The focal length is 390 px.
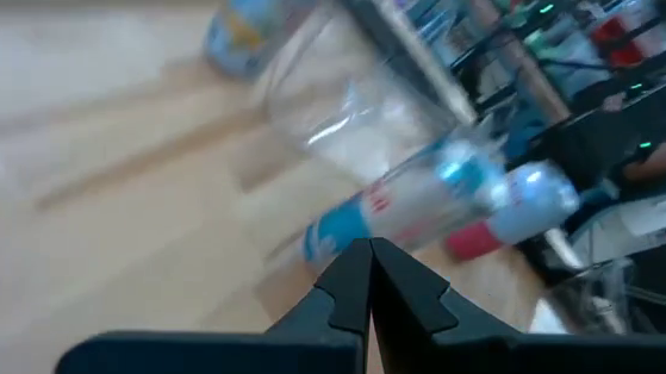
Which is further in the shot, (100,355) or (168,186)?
(168,186)

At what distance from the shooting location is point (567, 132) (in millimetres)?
450

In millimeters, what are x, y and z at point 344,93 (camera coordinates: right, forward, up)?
(14, 435, 105)

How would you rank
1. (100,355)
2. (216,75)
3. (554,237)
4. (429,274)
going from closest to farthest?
(100,355) → (429,274) → (216,75) → (554,237)

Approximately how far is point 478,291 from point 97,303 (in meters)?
0.37

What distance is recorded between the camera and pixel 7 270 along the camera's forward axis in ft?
0.56

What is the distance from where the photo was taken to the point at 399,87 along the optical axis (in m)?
0.54

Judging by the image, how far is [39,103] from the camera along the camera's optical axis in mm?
215

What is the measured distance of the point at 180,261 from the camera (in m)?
0.22

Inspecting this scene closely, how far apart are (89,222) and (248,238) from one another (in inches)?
3.68

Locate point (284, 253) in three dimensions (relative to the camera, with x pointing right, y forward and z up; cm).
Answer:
(-3.5, 27.5, -4.7)

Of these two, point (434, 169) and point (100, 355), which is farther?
point (434, 169)

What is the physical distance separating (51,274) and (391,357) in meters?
0.18

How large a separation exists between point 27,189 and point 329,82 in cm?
30.0

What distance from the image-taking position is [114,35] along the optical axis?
0.27 m

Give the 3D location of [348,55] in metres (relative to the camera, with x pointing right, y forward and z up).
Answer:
(0.020, 0.488, 0.166)

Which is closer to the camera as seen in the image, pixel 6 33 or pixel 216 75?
pixel 6 33

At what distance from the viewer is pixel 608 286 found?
0.51m

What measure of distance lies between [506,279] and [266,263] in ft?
1.15

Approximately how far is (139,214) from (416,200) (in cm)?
15.7

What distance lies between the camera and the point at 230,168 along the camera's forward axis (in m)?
0.28

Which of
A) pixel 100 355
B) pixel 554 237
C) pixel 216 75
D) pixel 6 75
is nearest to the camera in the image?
pixel 100 355

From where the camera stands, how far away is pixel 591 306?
53.8 cm
